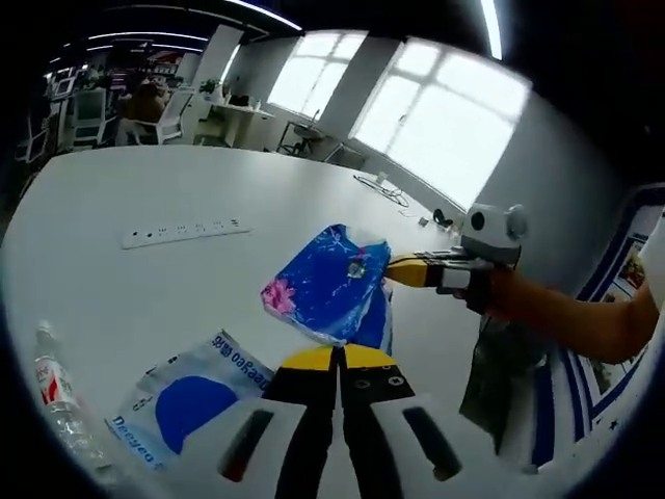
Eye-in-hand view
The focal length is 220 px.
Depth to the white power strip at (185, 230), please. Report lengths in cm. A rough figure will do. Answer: 35
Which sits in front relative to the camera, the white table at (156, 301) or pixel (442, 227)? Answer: white table at (156, 301)
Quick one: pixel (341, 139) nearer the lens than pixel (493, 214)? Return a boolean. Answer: false
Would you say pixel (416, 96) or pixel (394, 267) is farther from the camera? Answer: pixel (416, 96)
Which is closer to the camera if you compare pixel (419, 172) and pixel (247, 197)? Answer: pixel (247, 197)
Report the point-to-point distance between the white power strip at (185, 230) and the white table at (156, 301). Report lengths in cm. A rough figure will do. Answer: 18
